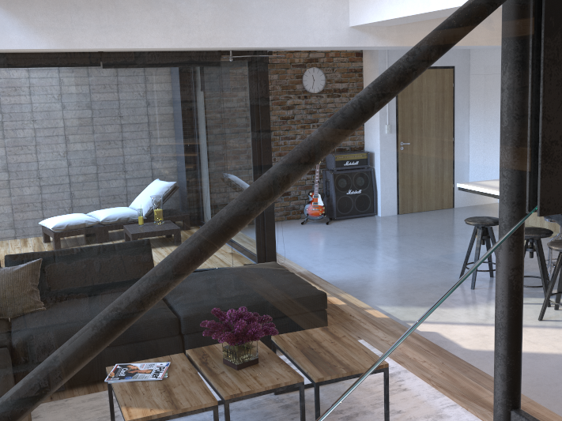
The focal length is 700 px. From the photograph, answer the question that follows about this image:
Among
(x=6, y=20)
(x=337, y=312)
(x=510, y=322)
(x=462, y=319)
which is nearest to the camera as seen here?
(x=6, y=20)

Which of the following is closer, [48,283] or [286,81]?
[48,283]

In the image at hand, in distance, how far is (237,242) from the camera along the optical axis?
47 cm

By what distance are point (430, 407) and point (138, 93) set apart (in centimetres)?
360

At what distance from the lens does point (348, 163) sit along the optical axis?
0.49 meters

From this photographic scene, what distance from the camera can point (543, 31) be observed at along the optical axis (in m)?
0.53

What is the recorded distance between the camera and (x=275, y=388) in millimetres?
500

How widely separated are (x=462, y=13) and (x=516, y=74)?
0.07 m

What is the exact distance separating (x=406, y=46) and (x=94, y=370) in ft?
1.00

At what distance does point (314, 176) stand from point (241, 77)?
0.09m

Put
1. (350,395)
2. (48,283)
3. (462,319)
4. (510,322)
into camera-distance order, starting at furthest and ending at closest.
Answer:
(462,319), (350,395), (510,322), (48,283)

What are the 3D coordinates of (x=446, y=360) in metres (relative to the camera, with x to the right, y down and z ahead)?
(1.10, 1.00, 4.61)

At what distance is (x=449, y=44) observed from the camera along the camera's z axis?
0.51 metres

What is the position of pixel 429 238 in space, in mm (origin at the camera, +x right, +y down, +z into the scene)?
(113, 22, 529)

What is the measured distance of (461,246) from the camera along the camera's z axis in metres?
0.54

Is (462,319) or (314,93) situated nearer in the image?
(314,93)

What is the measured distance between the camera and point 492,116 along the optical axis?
0.53 metres

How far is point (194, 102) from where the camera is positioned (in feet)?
1.47

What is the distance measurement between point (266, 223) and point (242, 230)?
0.06 ft

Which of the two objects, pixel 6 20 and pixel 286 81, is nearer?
pixel 6 20

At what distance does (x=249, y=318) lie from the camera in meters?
0.48

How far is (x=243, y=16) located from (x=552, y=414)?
3887 millimetres

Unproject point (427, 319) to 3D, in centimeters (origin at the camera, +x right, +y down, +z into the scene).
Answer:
(121, 90, 572)
